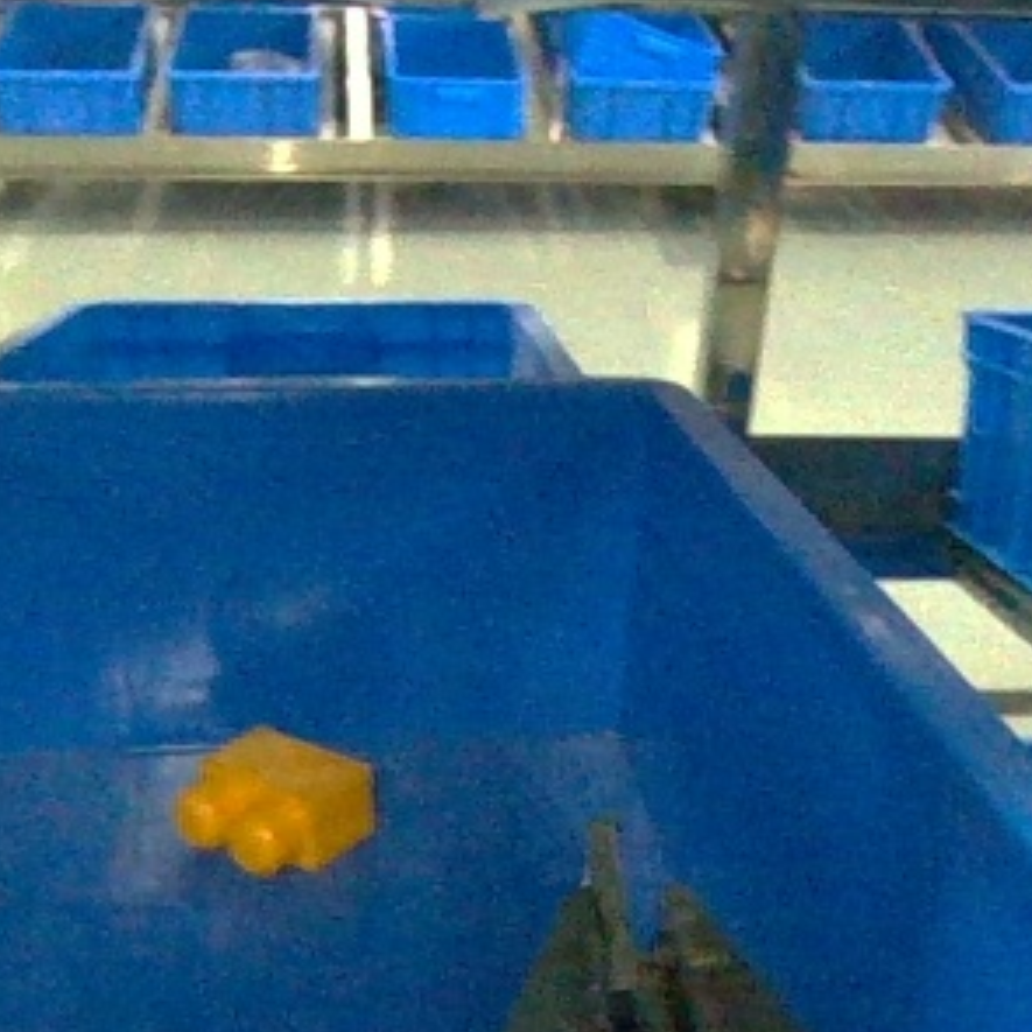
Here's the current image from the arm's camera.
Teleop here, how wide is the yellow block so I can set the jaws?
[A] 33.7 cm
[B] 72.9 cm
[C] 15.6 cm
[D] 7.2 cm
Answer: D
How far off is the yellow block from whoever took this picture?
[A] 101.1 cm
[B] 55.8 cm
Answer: B
